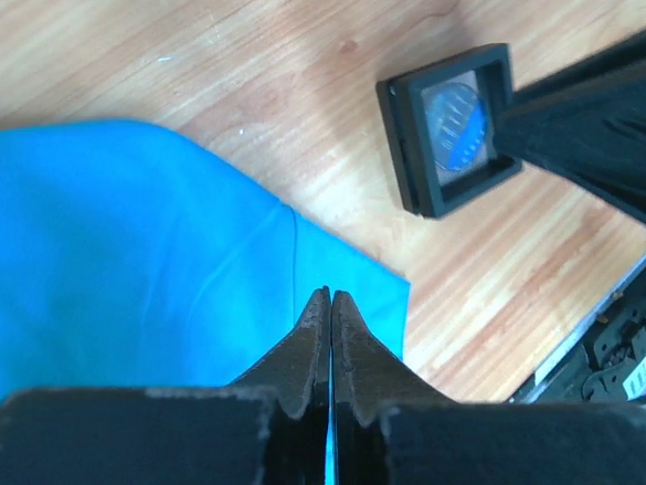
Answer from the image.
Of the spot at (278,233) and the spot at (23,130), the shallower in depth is the spot at (23,130).
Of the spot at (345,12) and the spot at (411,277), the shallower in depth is the spot at (345,12).
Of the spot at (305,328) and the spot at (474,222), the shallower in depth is the spot at (305,328).
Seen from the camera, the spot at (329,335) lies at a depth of 10.7cm.
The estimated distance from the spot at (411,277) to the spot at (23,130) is 19.2cm.
